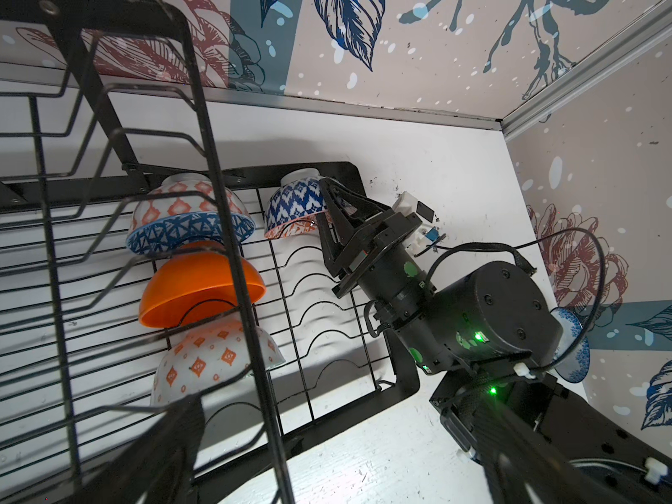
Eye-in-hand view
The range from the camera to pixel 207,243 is 274 millimeters.
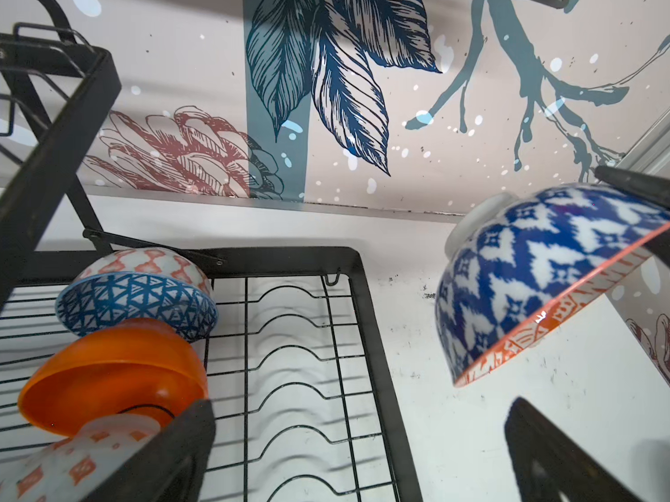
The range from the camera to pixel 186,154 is 447 millimeters.
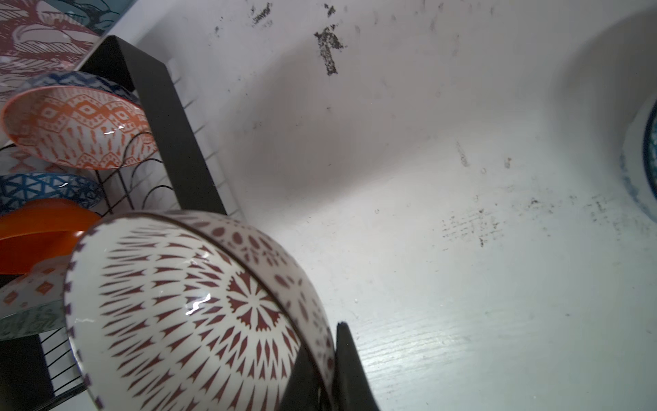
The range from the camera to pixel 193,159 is 233 millimeters.
